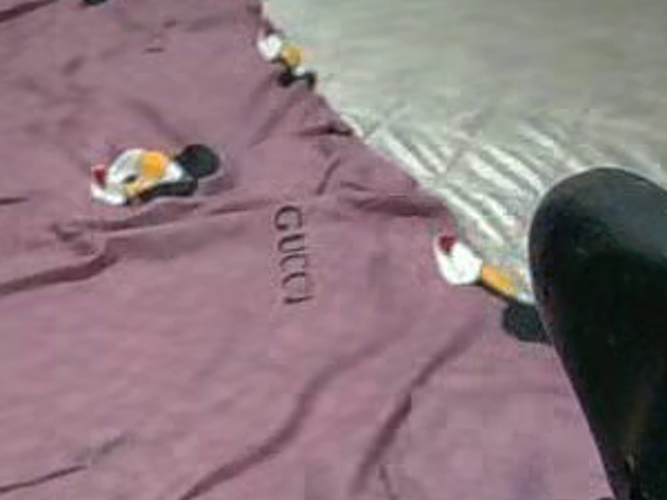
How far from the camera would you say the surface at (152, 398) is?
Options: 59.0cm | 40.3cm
59.0cm
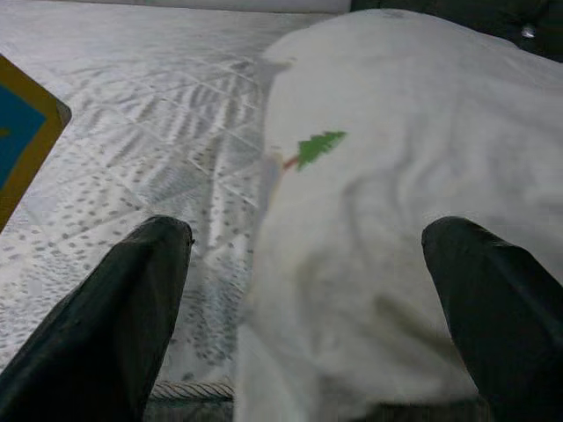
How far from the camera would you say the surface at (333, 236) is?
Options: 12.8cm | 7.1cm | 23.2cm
23.2cm
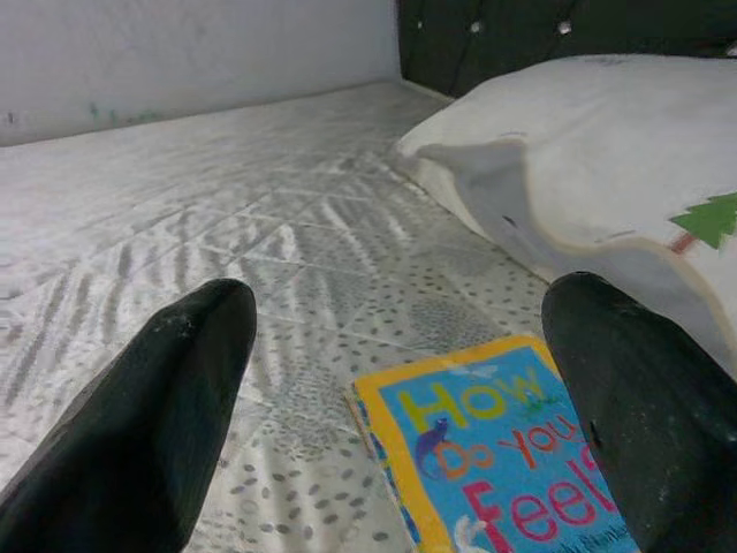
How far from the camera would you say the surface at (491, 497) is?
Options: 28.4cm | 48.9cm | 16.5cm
28.4cm
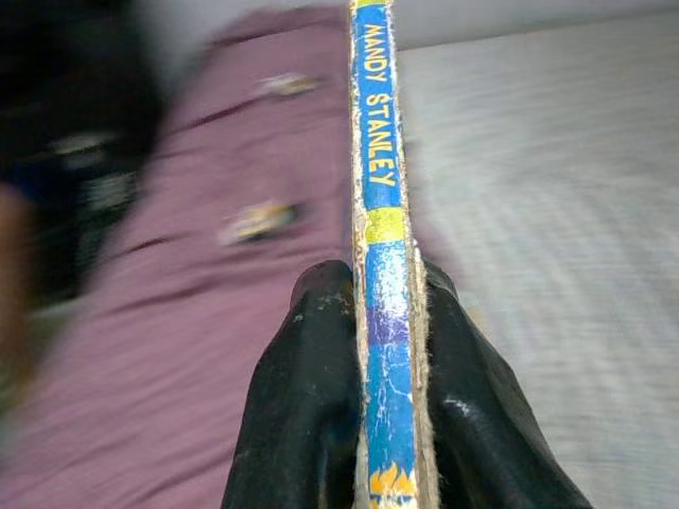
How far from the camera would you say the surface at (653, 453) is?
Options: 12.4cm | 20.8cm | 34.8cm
34.8cm
